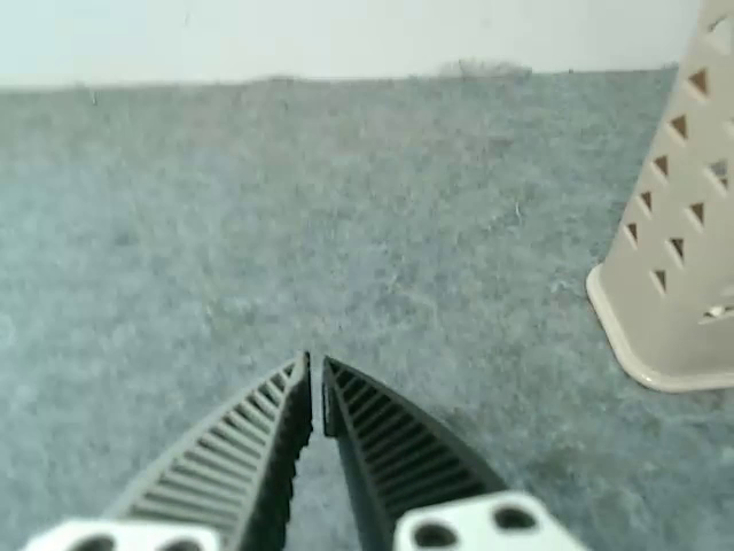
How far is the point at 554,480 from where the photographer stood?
0.621ft

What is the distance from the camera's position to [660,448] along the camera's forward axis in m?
0.20

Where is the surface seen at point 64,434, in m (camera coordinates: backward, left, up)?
(-0.201, 0.112, -0.062)

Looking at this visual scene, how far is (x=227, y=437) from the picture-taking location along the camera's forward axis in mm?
97

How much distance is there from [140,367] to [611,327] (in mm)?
203

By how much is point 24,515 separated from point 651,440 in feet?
0.76

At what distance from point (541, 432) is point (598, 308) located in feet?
0.22

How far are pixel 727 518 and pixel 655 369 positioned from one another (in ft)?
0.19

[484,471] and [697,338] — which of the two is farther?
[697,338]

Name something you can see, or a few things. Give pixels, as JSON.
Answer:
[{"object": "basket", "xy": [682, 241]}]

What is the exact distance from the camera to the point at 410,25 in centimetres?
38.1

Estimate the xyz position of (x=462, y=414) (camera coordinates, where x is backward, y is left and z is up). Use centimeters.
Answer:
(-20.5, -4.2, -5.6)

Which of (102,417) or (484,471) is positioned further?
(102,417)

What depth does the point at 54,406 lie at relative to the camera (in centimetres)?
20.8

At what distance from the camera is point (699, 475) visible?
0.626ft

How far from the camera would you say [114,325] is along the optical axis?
0.776 ft

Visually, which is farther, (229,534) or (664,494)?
(664,494)

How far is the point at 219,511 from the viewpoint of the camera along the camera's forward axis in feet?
0.26
